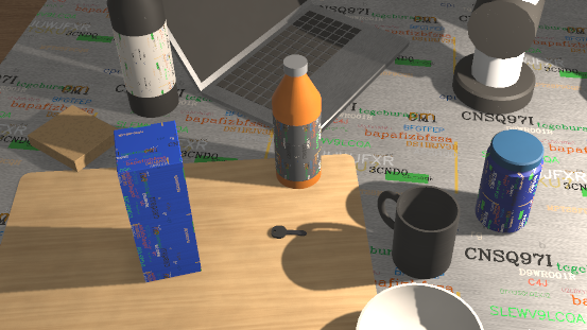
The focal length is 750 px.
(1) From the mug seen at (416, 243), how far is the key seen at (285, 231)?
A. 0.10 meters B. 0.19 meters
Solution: B. 0.19 meters
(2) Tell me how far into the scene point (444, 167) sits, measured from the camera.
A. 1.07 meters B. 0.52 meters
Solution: A. 1.07 meters
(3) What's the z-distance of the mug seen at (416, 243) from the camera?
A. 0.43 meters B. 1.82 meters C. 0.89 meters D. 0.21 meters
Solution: C. 0.89 meters
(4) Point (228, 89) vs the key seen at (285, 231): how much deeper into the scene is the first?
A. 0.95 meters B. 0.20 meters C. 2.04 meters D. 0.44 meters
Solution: B. 0.20 meters
